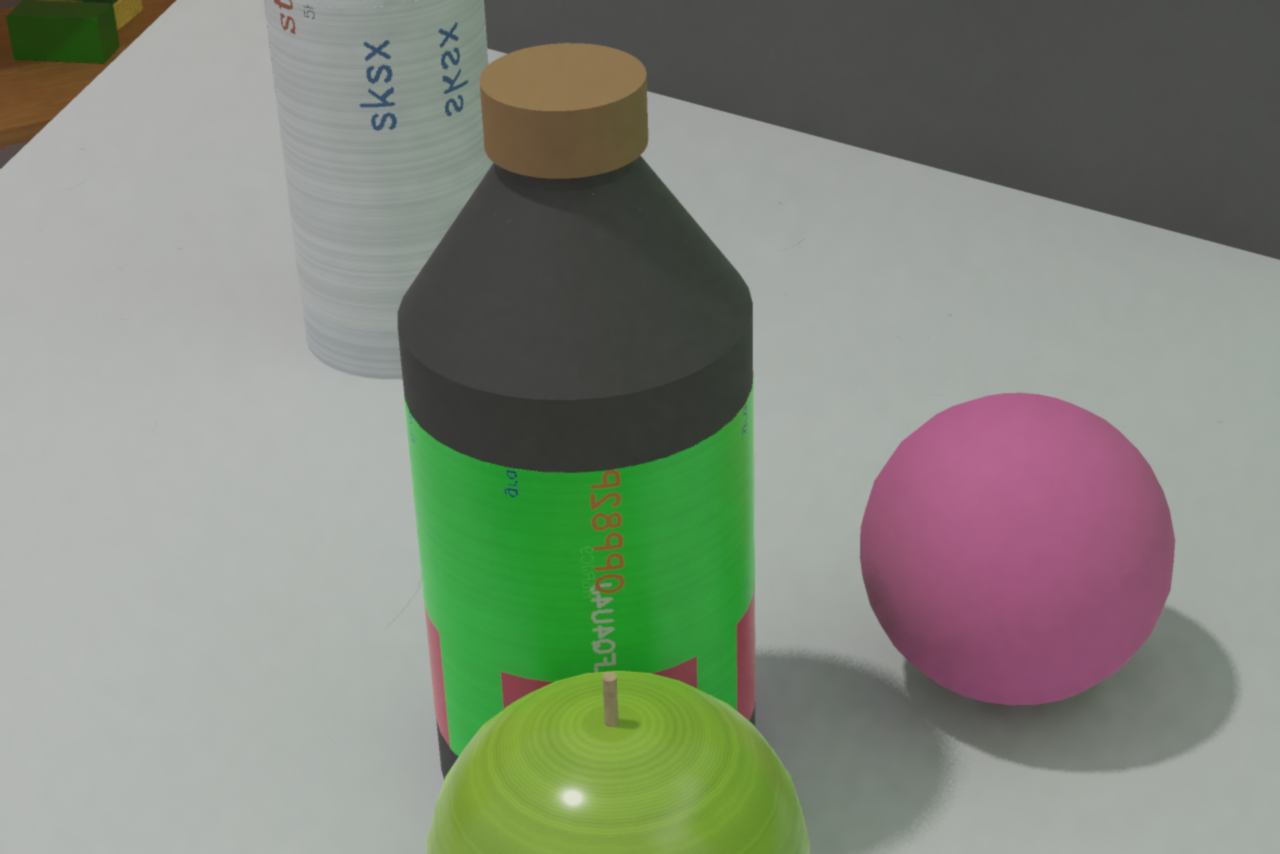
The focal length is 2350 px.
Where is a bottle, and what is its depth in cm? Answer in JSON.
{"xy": [578, 410], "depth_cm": 41.9}
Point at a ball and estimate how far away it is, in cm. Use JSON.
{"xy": [1017, 549], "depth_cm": 47.1}
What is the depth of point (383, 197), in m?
0.61
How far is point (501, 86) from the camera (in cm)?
41.8
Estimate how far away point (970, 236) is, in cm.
69.7
